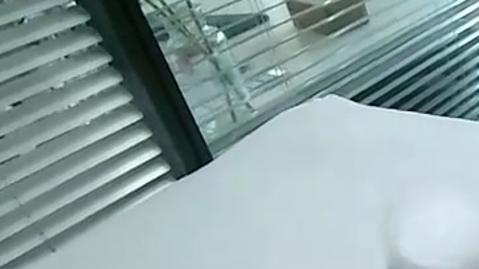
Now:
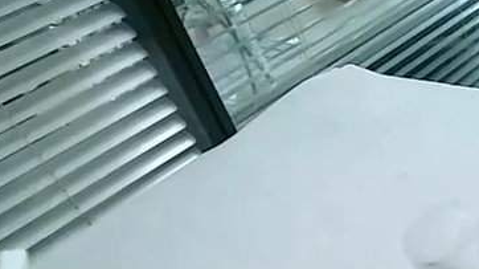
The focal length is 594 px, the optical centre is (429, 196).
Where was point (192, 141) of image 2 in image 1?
[166, 168]
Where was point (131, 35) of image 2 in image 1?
[107, 58]
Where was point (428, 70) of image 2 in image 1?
[411, 104]
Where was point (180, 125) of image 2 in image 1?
[155, 151]
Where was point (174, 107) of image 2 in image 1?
[149, 133]
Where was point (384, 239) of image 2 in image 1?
[358, 267]
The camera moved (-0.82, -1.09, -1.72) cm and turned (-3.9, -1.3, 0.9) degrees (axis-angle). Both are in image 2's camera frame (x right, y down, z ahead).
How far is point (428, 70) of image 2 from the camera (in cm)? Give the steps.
In image 1: (411, 104)
Lens distortion: small
Without the rotation = (411, 104) rotated by (3.9, 1.3, -0.9) degrees = (423, 62)
Parallax in y = 62 - 70 = -8 px, too small to triangulate
Depth ≈ 113.5 cm
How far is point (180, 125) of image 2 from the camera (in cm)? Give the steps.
In image 1: (155, 151)
Lens distortion: small
Without the rotation = (155, 151) rotated by (3.9, 1.3, -0.9) degrees = (168, 115)
Parallax in x = 168 - 180 = -12 px
Pixels from centre = 168 - 429 = -261 px
Depth = (focal length · move right - pixels from centre · move ahead) / parallax = (594 · (-0.82) - (-261) · (-1.72)) / (-12) = (-487.08 - 448.92) / (-12) = -936 / (-12) = 78.0 cm
